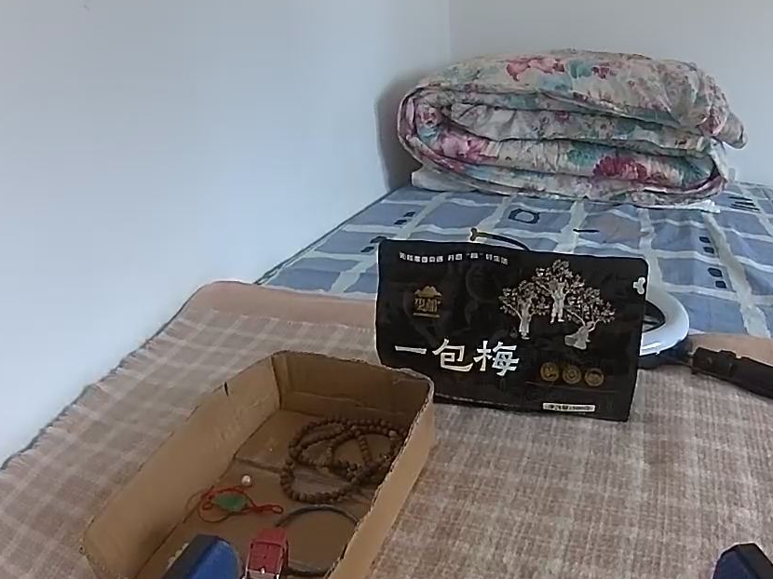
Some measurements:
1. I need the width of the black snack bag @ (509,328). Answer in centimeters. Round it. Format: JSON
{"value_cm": 14}
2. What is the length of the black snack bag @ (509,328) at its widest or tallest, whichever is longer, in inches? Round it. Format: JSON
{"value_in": 9}
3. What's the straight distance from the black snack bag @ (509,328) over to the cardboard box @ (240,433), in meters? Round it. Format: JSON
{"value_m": 0.26}
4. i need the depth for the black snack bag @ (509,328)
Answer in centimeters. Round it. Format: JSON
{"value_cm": 50}
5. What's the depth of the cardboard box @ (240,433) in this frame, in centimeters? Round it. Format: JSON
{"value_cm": 47}
